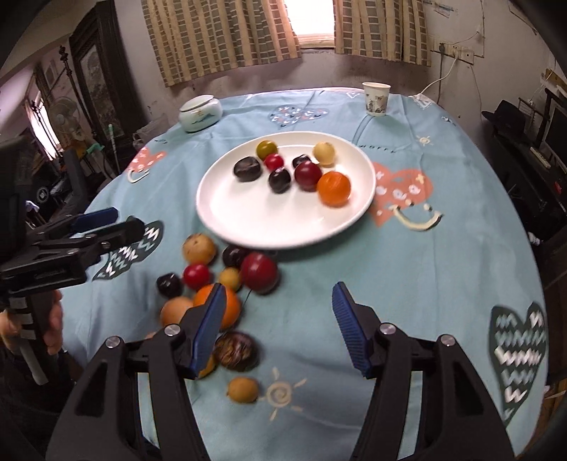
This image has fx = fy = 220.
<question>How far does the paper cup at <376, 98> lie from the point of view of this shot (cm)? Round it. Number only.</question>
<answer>42</answer>
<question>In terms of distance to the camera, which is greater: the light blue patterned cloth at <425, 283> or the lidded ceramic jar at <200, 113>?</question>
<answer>lidded ceramic jar</answer>
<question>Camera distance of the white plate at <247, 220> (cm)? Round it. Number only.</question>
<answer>29</answer>
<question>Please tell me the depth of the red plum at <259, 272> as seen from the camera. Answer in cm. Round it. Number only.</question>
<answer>21</answer>
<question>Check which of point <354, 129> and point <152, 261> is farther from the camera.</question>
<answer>point <354, 129></answer>
